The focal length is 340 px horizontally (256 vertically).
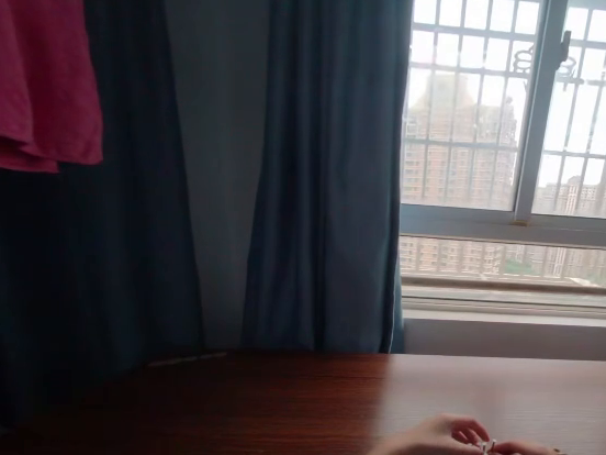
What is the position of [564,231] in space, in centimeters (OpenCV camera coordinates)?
(75.0, -1.0, 85.3)

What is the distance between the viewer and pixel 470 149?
1.52 m

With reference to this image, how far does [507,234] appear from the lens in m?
0.91

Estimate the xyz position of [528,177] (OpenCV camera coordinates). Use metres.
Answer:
(0.603, -0.210, 0.861)

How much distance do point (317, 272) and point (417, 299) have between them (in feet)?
1.30

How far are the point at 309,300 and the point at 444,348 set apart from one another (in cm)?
48.7

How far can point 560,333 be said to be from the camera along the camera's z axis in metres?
0.87

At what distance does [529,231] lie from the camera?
89.0cm

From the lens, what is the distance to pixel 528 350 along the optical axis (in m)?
0.94

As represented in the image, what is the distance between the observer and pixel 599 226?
842mm

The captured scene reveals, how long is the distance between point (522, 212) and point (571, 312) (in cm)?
47.3

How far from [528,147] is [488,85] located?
851 mm

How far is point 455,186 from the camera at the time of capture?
1585 mm

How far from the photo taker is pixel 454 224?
96.2 cm

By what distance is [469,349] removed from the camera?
0.96m

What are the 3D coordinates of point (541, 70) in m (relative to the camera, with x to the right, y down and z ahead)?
(0.576, -0.552, 0.801)
